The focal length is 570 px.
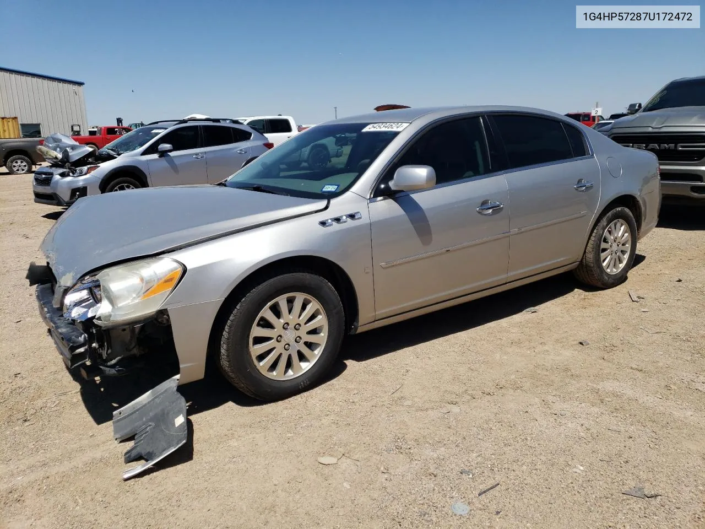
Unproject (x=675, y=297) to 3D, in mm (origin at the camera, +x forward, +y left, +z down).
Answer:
(4977, -2841, 293)

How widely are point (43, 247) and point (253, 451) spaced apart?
1985 mm

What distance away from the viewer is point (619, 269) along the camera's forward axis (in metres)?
5.19

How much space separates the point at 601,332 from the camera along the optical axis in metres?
4.28

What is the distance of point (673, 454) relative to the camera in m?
2.73

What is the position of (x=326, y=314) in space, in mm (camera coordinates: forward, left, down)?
(3354, 155, 295)

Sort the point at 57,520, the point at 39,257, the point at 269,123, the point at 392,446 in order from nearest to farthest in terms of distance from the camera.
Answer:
the point at 57,520 < the point at 392,446 < the point at 39,257 < the point at 269,123

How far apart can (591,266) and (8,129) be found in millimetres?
30690

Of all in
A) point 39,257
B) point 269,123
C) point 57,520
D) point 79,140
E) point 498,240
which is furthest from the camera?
point 79,140

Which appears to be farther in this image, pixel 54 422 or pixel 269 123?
pixel 269 123

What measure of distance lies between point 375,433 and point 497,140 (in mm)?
2436

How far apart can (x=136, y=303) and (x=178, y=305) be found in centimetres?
20

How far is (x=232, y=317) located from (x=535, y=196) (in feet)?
8.26

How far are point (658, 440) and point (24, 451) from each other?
3.22 meters

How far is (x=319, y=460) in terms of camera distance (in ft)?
9.05

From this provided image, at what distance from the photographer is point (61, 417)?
321cm

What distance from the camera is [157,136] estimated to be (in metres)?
10.1

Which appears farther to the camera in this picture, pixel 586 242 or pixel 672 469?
pixel 586 242

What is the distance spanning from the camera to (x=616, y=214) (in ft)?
16.3

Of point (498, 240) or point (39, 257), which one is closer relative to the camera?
point (498, 240)

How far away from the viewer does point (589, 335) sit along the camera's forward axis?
424 centimetres

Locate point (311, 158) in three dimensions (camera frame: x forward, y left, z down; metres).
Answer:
(4.21, 0.31, -0.78)

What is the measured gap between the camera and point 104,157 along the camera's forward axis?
9.90m
